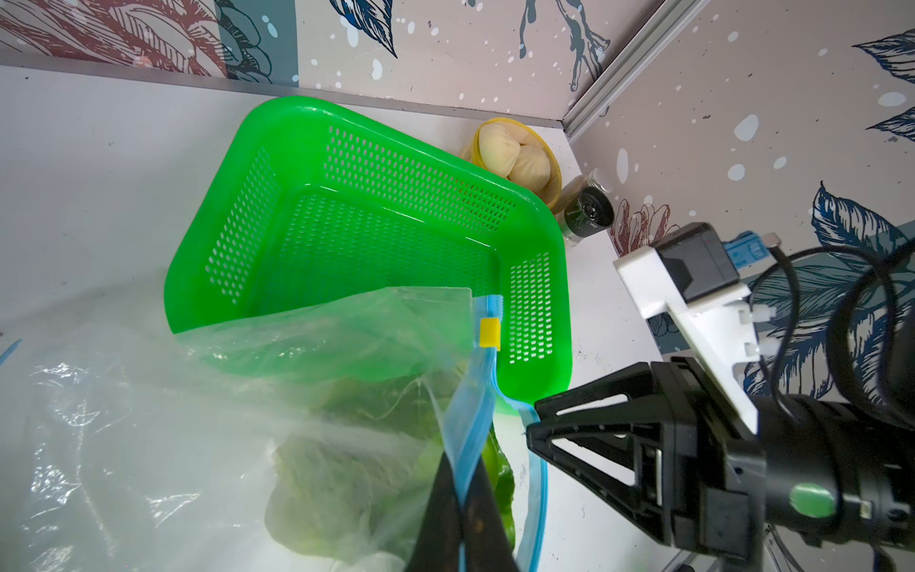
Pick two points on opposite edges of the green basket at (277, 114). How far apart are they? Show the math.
Actual span ≈ 37.6 cm
Edges: (200, 207), (566, 279)
Span in the image = √((566 − 200)² + (279 − 207)²) = 373 px
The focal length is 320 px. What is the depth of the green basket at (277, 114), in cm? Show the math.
Distance from the camera = focal length × actual span ÷ span in the image = 320 × 37.6 ÷ 373 = 32.3 cm
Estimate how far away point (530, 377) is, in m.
0.38
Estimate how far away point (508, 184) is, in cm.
42.0
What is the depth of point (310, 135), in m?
0.35
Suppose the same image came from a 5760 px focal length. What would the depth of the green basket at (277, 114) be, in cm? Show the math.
Distance from the camera = focal length × actual span ÷ span in the image = 5760 × 37.6 ÷ 373 = 580.6 cm
